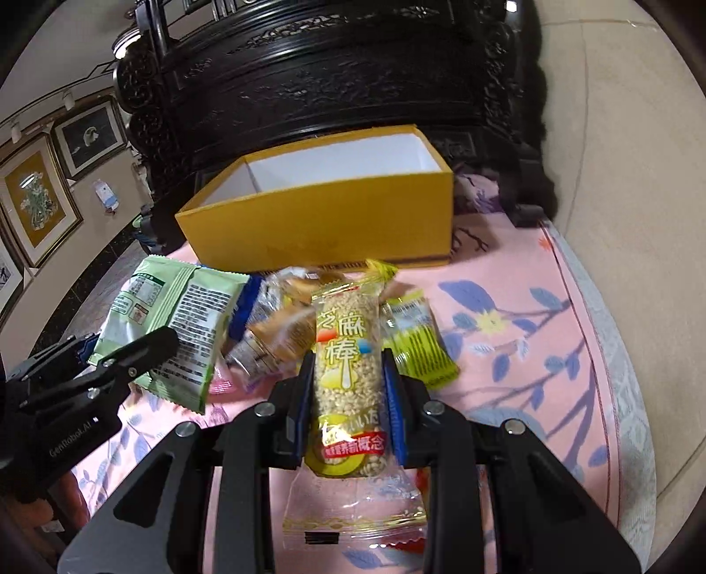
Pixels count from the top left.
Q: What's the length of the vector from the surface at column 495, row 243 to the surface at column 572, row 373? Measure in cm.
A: 20 cm
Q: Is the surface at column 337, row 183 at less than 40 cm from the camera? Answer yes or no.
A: yes
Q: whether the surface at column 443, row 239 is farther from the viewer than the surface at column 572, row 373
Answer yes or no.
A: yes
